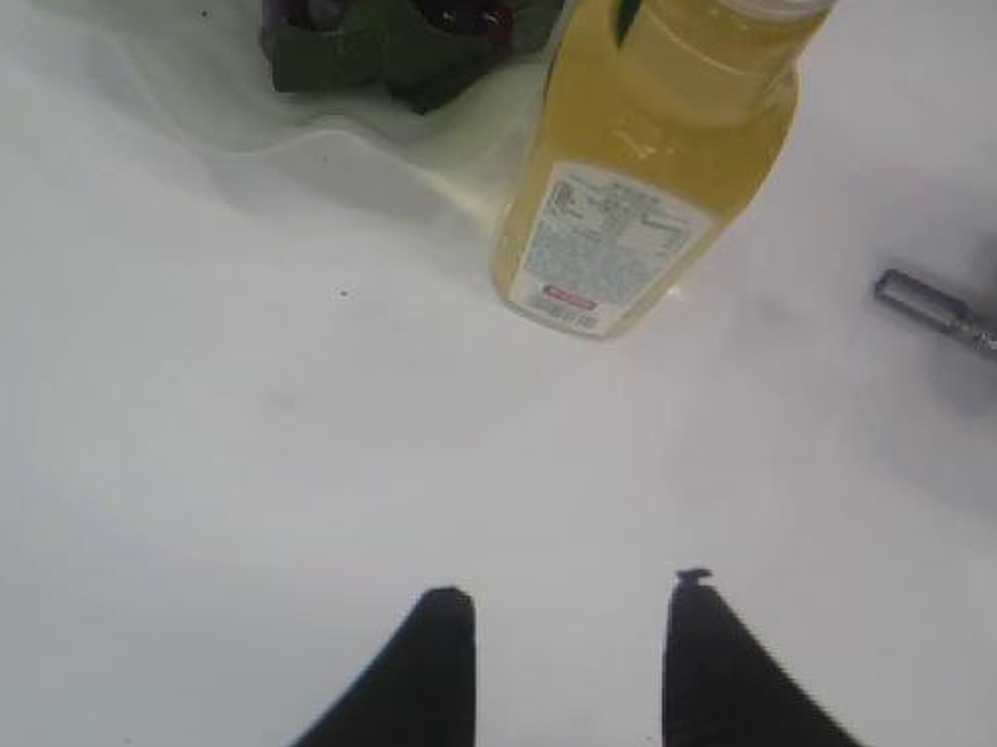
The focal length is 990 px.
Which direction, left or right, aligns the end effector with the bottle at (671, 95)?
right
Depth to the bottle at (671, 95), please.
21.9 cm
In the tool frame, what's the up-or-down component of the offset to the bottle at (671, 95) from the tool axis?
5.6 cm up
